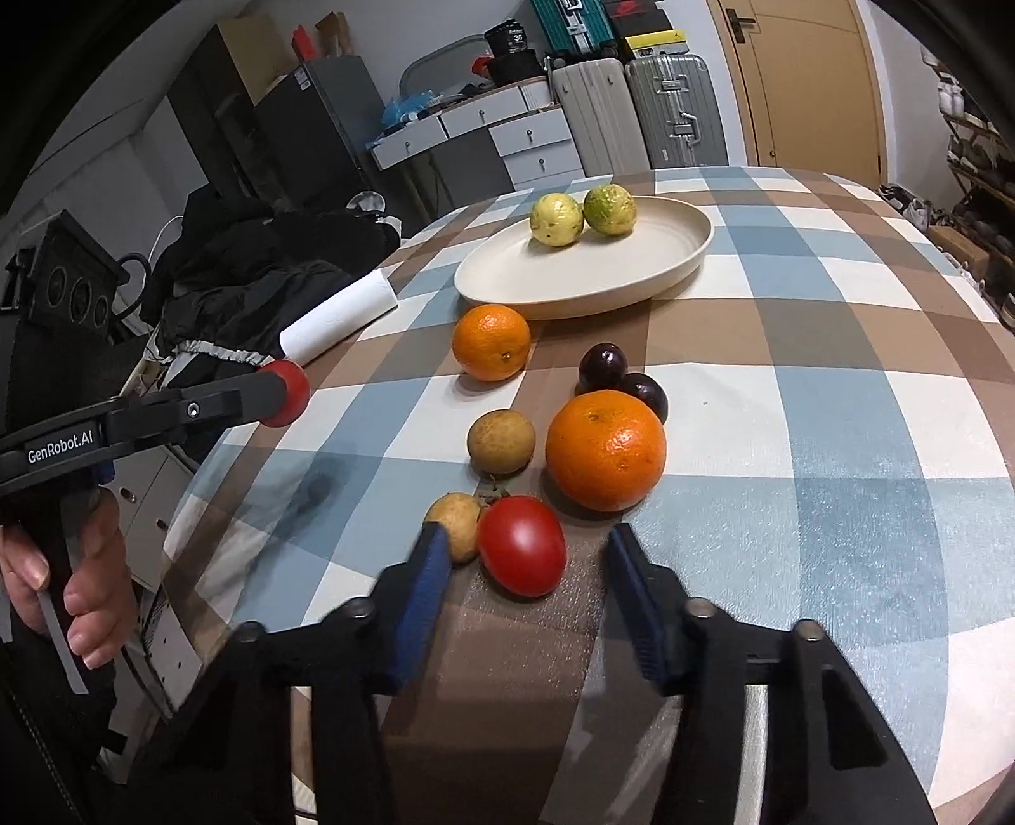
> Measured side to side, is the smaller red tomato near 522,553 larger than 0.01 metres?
Yes.
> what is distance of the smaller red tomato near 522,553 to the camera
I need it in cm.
That's 11.6 centimetres.
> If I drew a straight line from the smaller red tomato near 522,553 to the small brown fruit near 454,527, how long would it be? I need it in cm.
Around 2.9 centimetres.
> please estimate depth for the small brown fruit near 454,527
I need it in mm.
I'd estimate 133 millimetres.
